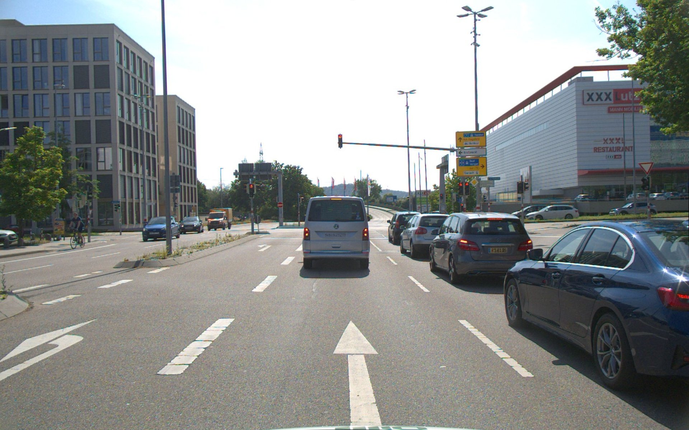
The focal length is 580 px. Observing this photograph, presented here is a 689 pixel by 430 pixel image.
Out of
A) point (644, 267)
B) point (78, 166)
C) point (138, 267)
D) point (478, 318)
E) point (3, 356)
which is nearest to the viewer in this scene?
point (644, 267)

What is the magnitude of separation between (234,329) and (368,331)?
177cm

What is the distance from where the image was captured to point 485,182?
39211 mm

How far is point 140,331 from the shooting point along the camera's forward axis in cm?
737

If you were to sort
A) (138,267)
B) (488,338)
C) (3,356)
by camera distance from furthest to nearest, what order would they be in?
(138,267)
(488,338)
(3,356)

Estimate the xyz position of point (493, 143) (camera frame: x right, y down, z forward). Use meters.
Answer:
(9.29, -4.24, 37.61)

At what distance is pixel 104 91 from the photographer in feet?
256

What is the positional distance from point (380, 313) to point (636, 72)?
506 inches

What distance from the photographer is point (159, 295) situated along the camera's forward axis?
10.9 m

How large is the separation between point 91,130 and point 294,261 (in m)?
68.8

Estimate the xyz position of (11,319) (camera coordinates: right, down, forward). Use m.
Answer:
(-4.81, 1.47, 8.23)

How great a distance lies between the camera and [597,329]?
552 cm

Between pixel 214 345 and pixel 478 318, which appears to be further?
pixel 478 318

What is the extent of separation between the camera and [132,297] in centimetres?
1070

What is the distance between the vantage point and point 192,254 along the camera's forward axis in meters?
19.3

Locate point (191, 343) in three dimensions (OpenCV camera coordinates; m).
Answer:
(-1.85, 1.47, 6.78)

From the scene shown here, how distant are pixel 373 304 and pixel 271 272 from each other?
6.02 meters

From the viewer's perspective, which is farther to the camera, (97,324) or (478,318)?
(478,318)

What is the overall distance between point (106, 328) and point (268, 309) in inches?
96.6

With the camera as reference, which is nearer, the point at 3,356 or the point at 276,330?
the point at 3,356

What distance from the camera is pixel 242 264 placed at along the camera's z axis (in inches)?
688

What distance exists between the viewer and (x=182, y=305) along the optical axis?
9659 millimetres

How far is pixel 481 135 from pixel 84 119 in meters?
60.3
